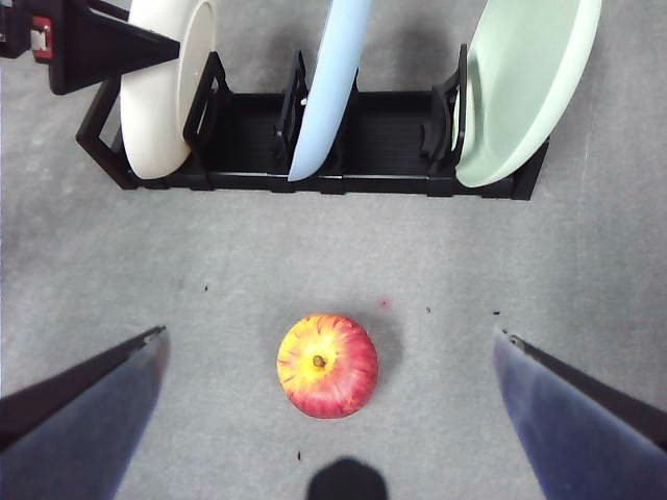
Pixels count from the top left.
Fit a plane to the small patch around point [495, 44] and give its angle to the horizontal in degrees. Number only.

63

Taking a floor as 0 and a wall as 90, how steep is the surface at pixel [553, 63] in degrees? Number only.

78

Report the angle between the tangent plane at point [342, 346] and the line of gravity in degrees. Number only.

81

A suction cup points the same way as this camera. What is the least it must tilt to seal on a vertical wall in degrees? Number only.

62

